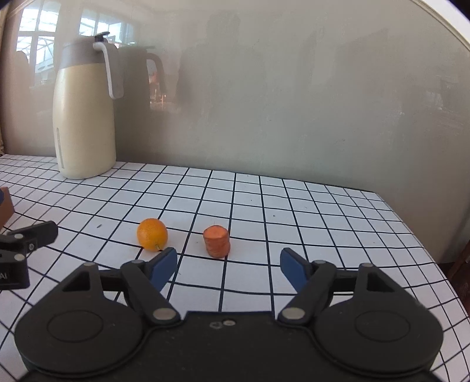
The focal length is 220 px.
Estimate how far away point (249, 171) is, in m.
0.462
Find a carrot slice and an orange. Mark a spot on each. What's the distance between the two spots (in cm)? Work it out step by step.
Carrot slice: pixel (216, 235), depth ~ 22.4 cm
Orange: pixel (152, 234), depth ~ 21.2 cm
Offset in the image plane ~ 6.5 cm
Depth offset = 22.4 - 21.2 = 1.2 cm
Distance = sqrt(offset in the image plane**2 + depth offset**2) = sqrt(6.5**2 + 1.2**2) = 6.6 cm
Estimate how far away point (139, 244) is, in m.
0.231
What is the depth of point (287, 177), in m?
0.462
